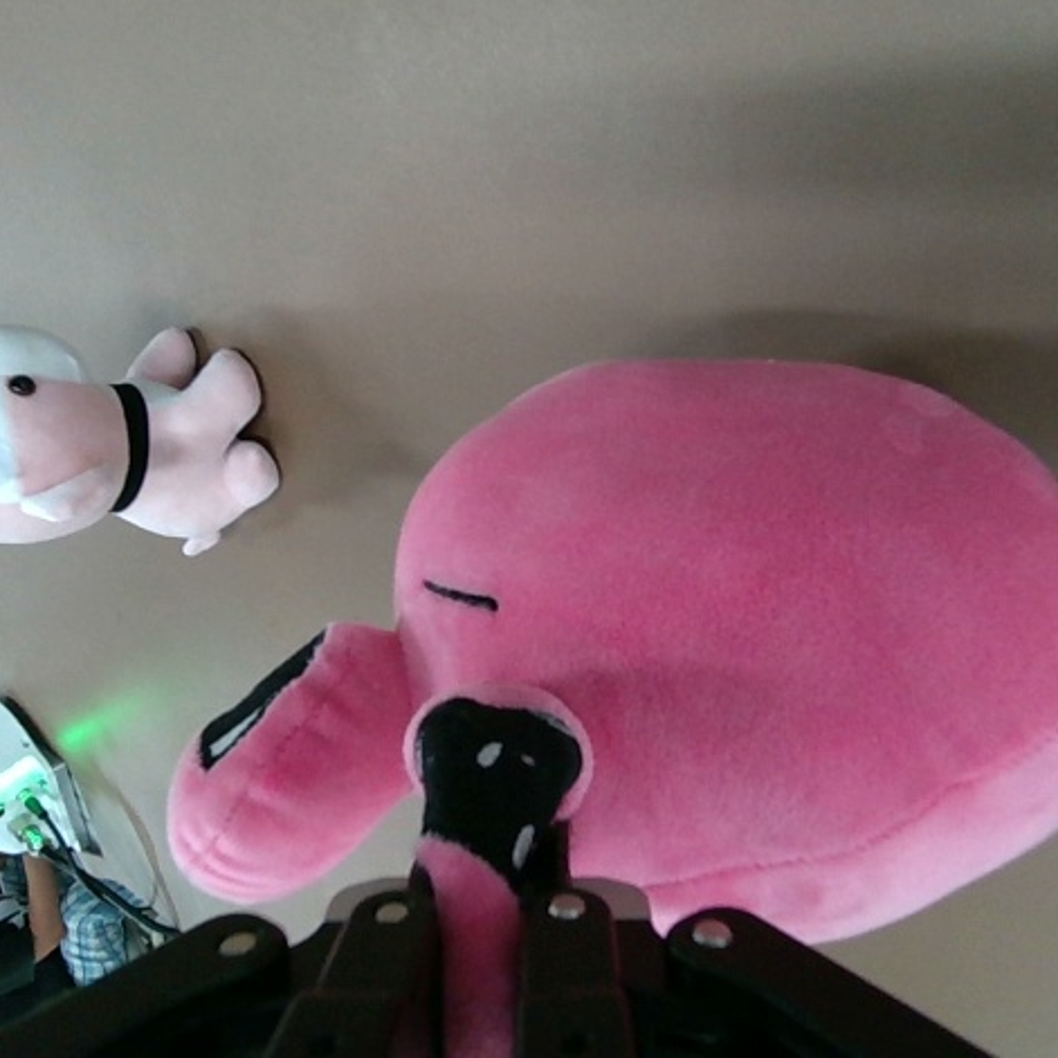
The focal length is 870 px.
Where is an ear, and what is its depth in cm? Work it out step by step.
Position in the image: (290, 776)
Endpoints: (181, 868), (407, 684)
Span in pixels = sqrt((407 - 181)**2 + (868 - 684)**2) = 291 px
Actual span ~ 5.2 cm
Depth = focal length * actual span / span in pixels = 870 * 5.2 / 291 = 15.5 cm
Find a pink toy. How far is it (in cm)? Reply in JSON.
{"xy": [805, 621], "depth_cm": 15.8}
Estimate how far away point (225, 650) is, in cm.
67.9
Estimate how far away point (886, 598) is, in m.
0.16
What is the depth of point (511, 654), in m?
0.17
